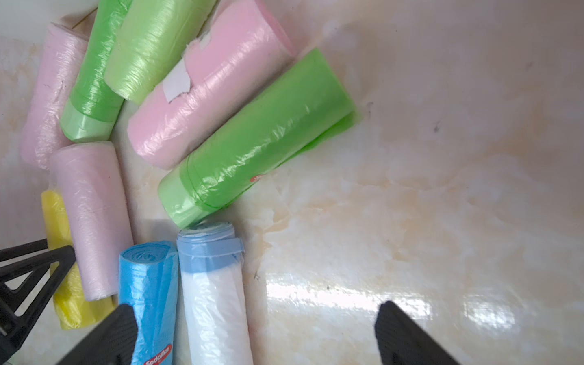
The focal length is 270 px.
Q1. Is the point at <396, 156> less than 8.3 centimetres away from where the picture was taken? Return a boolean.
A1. false

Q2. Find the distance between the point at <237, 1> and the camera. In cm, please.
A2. 15.7 centimetres

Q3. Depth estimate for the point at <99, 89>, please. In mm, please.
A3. 216 millimetres

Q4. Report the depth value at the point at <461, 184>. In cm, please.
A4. 17.5 centimetres

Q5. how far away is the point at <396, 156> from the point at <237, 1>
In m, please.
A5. 0.133 metres

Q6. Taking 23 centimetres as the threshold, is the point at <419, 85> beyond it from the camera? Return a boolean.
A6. false

